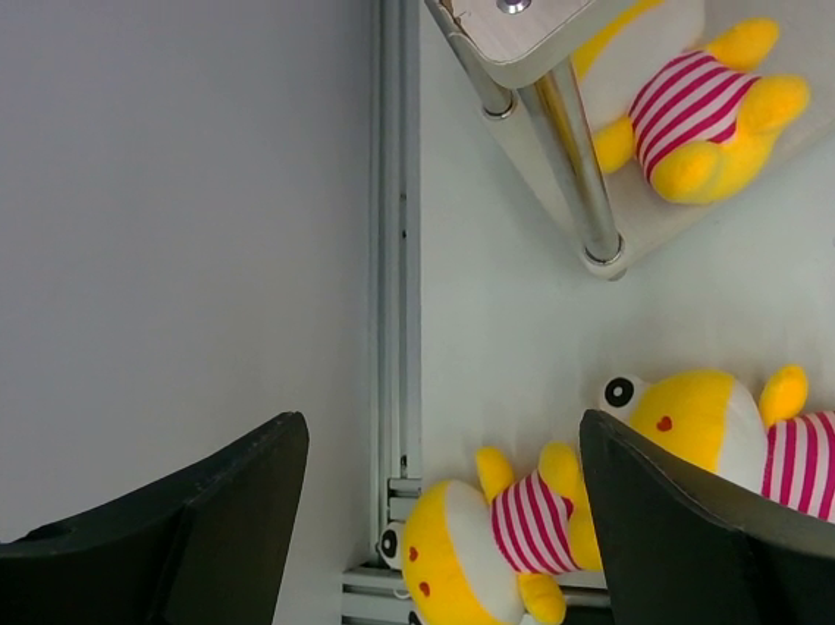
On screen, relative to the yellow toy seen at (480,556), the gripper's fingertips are higher.
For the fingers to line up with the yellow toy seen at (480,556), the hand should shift 3 cm to the right.
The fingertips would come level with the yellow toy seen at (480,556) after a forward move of 8 cm.
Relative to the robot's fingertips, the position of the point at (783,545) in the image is lower.
